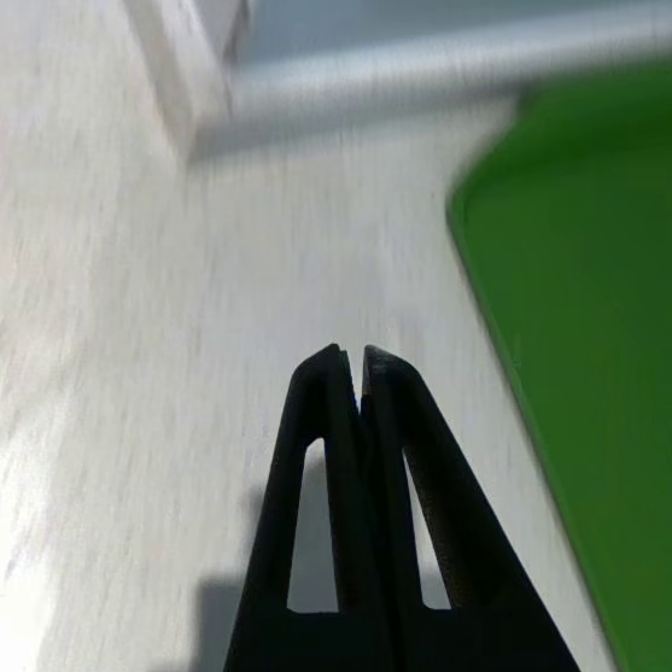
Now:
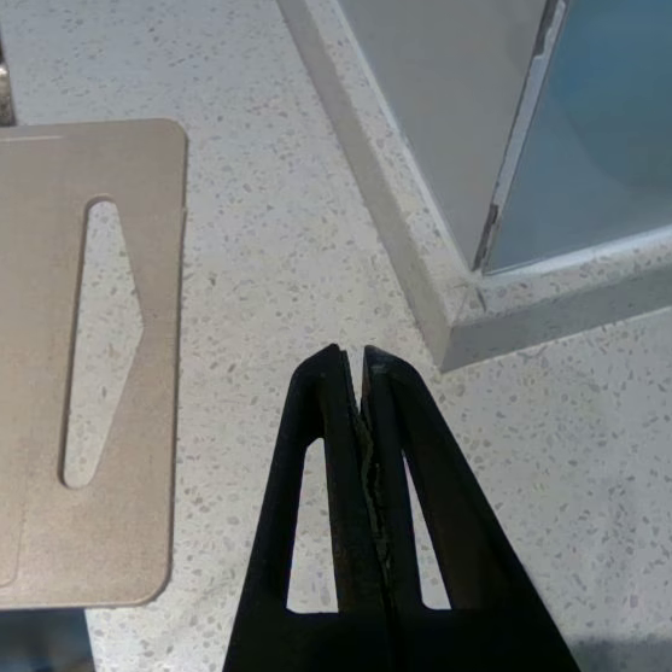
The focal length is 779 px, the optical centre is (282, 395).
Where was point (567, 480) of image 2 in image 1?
[295, 278]
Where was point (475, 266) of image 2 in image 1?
[224, 57]
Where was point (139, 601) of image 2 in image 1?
out of view
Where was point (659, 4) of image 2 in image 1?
out of view
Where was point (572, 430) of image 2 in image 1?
[304, 232]
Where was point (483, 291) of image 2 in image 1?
[230, 85]
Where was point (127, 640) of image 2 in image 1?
out of view
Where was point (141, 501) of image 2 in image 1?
out of view
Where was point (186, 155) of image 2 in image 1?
out of view
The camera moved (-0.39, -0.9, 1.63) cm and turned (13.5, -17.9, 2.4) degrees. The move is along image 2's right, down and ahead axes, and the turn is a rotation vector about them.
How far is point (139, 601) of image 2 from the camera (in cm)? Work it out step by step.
Same point in image 1: out of view, so can't triangulate
Depth by eye ≈ 31.6 cm
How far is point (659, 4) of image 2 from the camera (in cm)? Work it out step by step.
Same point in image 1: out of view, so can't triangulate
Depth by eye ≈ 20.5 cm
